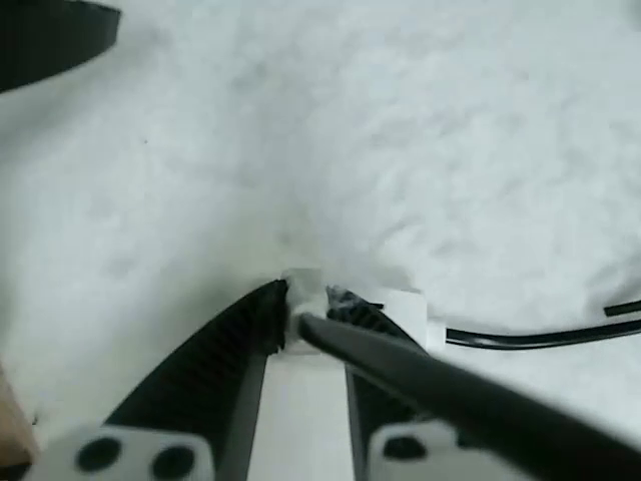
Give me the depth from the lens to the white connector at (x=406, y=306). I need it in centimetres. 16.9 centimetres.
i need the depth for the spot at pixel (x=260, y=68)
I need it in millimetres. 212 millimetres.
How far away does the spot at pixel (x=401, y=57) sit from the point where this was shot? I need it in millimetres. 210 millimetres.
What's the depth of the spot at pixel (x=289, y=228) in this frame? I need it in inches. 7.2 inches.
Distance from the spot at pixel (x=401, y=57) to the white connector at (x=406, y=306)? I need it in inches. 4.6 inches.
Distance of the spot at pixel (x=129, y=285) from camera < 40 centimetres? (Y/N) Y.
